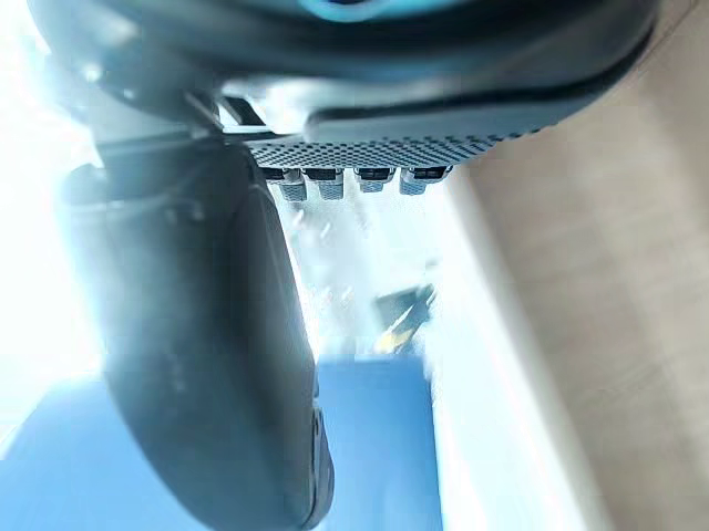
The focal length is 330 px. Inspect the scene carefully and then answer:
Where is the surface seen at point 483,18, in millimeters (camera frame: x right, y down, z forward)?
(15, -31, 42)

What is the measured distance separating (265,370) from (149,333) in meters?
0.02

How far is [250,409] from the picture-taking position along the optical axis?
0.06 meters

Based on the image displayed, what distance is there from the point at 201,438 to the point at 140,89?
0.185 feet

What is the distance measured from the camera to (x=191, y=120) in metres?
0.05

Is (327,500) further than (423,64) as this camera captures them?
Yes

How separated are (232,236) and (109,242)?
1.6 cm

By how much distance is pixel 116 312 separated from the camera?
0.05 meters

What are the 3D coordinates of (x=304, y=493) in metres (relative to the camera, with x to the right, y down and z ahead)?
(-0.013, 0.052, 0.076)

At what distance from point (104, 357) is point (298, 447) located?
4.2cm

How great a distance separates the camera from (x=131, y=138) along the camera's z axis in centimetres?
4.8

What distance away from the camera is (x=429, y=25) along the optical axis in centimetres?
4.2

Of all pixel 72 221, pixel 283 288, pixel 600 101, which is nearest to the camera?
pixel 72 221

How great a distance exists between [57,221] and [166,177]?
0.01 m

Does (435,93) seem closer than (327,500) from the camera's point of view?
Yes

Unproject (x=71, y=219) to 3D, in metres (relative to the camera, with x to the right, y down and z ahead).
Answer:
(-0.038, -0.006, 0.044)

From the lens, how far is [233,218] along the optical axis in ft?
0.18

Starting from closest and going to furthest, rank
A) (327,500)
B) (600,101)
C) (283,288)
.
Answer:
(283,288) < (327,500) < (600,101)

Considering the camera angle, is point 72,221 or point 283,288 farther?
point 283,288

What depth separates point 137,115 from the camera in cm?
4.8

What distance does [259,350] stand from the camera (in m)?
0.06

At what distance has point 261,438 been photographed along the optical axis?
6.3 centimetres

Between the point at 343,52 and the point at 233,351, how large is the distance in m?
0.05
